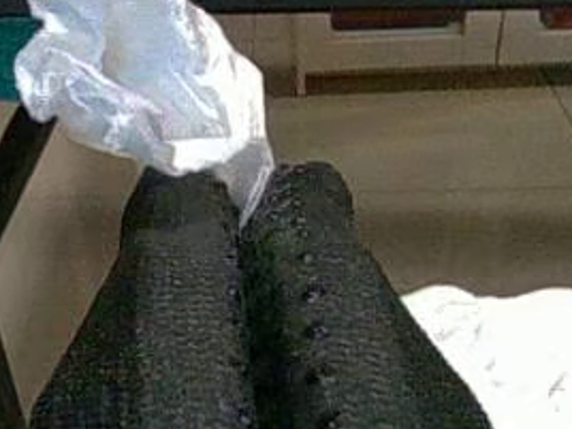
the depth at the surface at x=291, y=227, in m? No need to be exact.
0.08 metres.
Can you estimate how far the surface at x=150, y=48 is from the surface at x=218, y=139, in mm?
12 millimetres.
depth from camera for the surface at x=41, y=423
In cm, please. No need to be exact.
6 centimetres.
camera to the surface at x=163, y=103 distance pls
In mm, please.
90 millimetres.
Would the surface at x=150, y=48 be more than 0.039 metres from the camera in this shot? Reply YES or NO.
YES.
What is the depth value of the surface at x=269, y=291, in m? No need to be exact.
0.08 metres.
